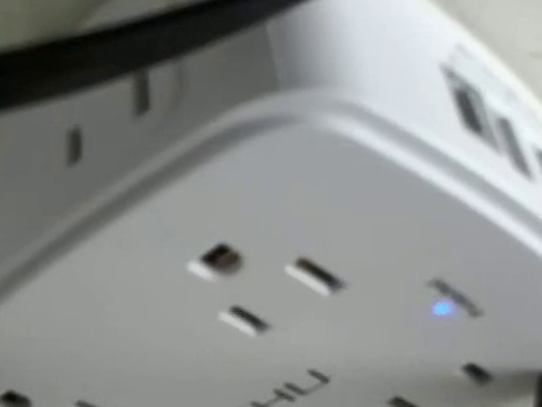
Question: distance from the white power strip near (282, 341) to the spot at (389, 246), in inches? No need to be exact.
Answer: It's about 1 inch.

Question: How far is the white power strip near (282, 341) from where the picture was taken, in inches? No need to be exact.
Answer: It's 6 inches away.

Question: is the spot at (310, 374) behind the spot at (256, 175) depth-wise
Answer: Yes

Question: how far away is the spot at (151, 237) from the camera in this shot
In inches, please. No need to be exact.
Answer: Looks like 5 inches.

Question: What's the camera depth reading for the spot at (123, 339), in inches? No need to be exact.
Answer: 6 inches or so.

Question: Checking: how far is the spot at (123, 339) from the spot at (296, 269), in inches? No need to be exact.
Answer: Straight line: 1 inch.

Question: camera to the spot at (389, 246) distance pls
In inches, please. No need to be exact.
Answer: The spot at (389, 246) sits about 5 inches away.

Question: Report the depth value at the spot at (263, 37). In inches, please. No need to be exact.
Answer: Roughly 5 inches from the viewpoint.

